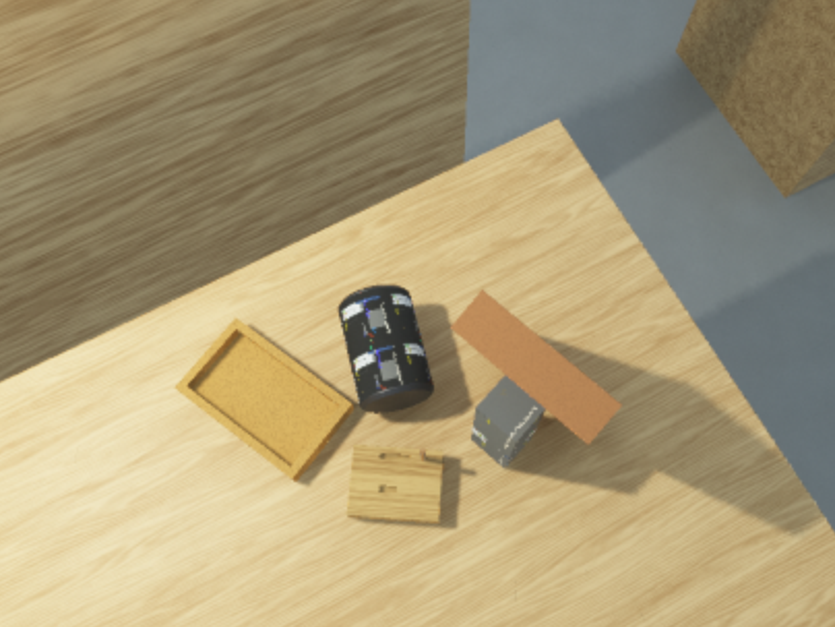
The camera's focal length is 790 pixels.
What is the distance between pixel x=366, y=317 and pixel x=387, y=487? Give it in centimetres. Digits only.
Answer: 16
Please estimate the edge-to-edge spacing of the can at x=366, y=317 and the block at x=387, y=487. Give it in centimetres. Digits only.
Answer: 3
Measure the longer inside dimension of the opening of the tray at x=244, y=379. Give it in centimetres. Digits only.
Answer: 13
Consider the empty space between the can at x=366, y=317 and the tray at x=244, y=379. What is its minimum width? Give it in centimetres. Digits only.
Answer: 1
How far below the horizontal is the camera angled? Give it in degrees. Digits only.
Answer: 69
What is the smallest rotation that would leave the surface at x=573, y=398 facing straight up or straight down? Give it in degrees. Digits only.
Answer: 16
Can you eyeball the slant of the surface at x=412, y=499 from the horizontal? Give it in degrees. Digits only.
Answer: 0
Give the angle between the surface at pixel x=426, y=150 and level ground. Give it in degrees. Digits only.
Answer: 90
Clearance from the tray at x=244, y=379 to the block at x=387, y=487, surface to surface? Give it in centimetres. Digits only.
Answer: 3
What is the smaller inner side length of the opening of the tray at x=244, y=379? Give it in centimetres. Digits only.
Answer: 8
